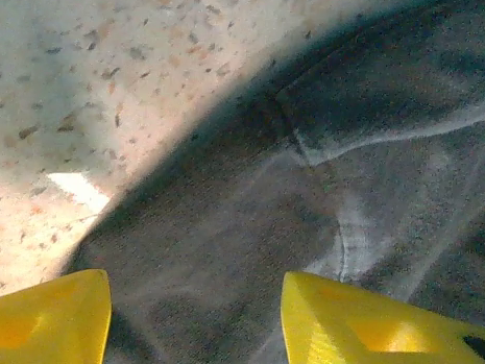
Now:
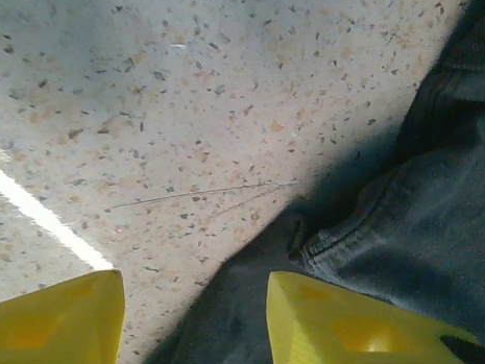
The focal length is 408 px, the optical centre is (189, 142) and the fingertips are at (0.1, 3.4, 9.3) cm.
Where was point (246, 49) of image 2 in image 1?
[260, 14]
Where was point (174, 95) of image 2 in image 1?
[160, 79]
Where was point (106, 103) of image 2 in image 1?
[66, 93]
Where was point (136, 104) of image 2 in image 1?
[107, 93]
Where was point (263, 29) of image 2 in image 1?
out of view
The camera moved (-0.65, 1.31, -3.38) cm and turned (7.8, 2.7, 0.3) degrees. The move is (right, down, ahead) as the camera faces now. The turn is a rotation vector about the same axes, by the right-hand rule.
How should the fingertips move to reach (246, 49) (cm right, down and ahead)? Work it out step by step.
Match in image 1: (260, 14)
Lens distortion: small
Without the rotation = (260, 14) rotated by (-7.8, -2.7, -0.3) degrees = (238, 73)
Disparity in y = 73 - 49 = 24 px
Pixels from centre = 73 - 142 = -69 px
Depth = (focal length * move down - pixels from centre * move ahead) / disparity = (408 * 1.31 - (-69) * (-3.38)) / 24 = (534.48 - 233.22) / 24 = 301.26 / 24 = 12.6 cm
Right of the camera = (x - centre x) * depth / focal length = (246 - 189) * 12.6 / 408 = 1.8 cm
Down from the camera = (y - centre y) * depth / focal length = (49 - 142) * 12.6 / 408 = -2.9 cm
From the fingertips = (right, down, depth) - fingertips = (1.8, -2.9, 12.6) - (0.1, 3.4, 9.3) = (1.7, -6.3, 3.3) cm
If I closed now, would that point be between the fingertips? no
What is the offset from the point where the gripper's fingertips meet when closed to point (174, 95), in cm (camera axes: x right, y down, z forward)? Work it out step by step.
Match in image 1: (160, 79)
Lens distortion: small
Without the rotation = (160, 79) rotated by (-7.8, -2.7, -0.3) degrees = (141, 135)
Disparity in y = 135 - 95 = 40 px
Pixels from centre = 135 - 142 = -7 px
Depth = (focal length * move down - pixels from centre * move ahead) / disparity = (408 * 1.31 - (-7) * (-3.38)) / 40 = (534.48 - 23.66) / 40 = 510.82 / 40 = 12.8 cm
Right of the camera = (x - centre x) * depth / focal length = (174 - 189) * 12.8 / 408 = -0.5 cm
Down from the camera = (y - centre y) * depth / focal length = (95 - 142) * 12.8 / 408 = -1.5 cm
From the fingertips = (right, down, depth) - fingertips = (-0.5, -1.5, 12.8) - (0.1, 3.4, 9.3) = (-0.6, -4.9, 3.5) cm
If I closed now, would that point be between the fingertips? no
